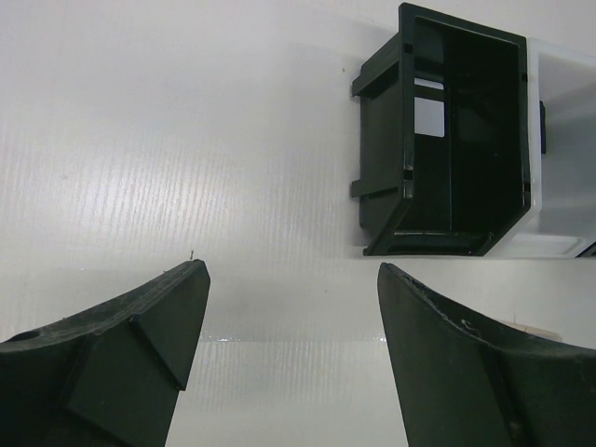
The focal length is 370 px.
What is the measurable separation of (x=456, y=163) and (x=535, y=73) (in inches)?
3.71

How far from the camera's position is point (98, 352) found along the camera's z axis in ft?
0.235

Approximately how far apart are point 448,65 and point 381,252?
0.179 meters

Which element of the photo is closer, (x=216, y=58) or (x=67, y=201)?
(x=67, y=201)

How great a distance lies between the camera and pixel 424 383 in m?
0.090

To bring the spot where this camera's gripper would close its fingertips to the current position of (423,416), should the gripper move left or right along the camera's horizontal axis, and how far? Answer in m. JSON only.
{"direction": "right", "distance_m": 0.035}

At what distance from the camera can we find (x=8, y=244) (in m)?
0.233

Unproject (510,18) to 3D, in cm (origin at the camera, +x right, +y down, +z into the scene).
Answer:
(22.7, -22.7, 39.2)

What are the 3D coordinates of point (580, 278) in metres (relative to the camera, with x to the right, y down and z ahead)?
(0.316, 0.059, 0.409)

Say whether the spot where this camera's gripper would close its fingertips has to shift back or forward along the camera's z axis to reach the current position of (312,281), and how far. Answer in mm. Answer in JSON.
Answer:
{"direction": "forward", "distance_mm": 151}

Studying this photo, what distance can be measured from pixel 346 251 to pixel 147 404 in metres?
0.234

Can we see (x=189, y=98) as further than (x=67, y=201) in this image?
Yes

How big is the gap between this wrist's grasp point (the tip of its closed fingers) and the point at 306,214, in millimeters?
155

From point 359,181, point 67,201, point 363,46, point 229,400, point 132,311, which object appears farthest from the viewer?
point 363,46

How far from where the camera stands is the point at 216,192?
0.914 feet

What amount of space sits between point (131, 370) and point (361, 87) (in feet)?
0.922

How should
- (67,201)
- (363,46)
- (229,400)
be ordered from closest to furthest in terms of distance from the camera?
1. (67,201)
2. (229,400)
3. (363,46)

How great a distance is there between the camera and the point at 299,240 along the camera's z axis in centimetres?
29.9

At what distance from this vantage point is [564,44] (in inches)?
16.47

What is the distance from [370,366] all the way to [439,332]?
0.841ft

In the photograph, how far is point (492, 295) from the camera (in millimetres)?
364

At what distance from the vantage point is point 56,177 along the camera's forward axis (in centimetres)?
24.4

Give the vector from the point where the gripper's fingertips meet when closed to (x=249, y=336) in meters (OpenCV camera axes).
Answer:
(-0.036, 0.068, 0.132)

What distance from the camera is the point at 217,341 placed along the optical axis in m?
0.274

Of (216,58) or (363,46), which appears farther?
(363,46)

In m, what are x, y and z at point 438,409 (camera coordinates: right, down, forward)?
(0.030, 0.040, 0.080)

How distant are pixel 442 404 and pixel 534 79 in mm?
306
